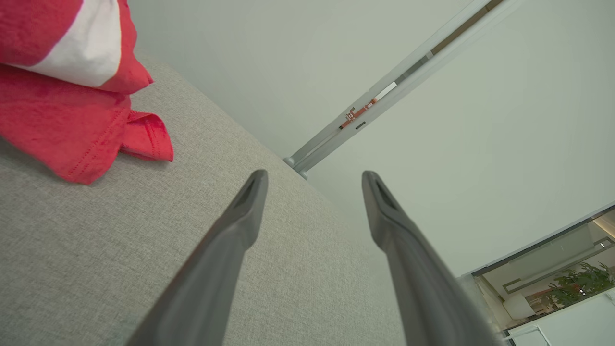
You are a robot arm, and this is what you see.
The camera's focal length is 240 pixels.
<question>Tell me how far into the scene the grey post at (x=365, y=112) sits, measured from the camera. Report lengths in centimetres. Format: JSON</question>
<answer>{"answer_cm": 69.7}</answer>
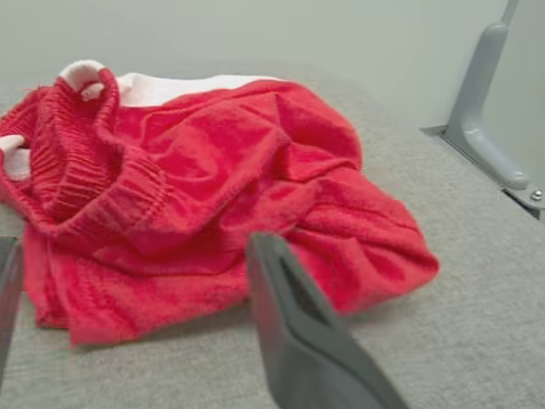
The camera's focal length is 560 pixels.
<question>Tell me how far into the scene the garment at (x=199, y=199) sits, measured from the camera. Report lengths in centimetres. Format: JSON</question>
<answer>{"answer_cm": 20.3}</answer>
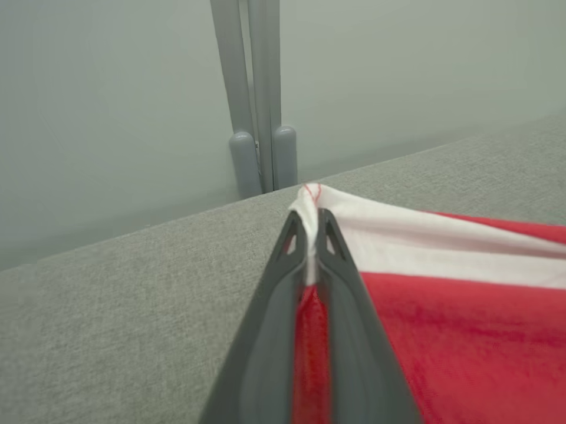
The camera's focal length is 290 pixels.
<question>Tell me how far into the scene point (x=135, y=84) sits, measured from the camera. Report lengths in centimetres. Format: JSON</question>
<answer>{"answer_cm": 35.1}</answer>
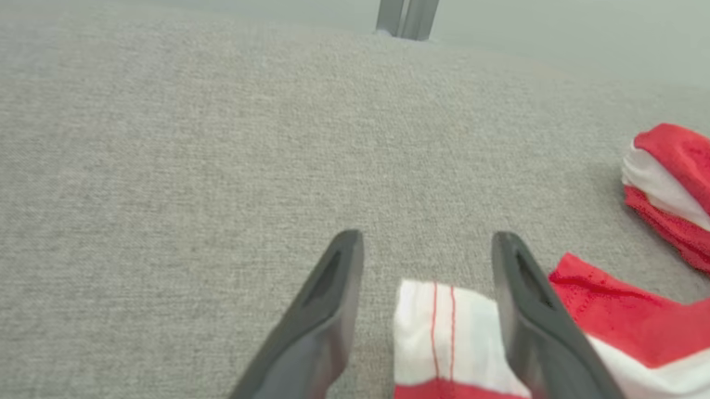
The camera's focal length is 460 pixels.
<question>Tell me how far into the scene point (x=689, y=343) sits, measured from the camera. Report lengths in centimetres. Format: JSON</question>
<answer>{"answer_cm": 13.1}</answer>
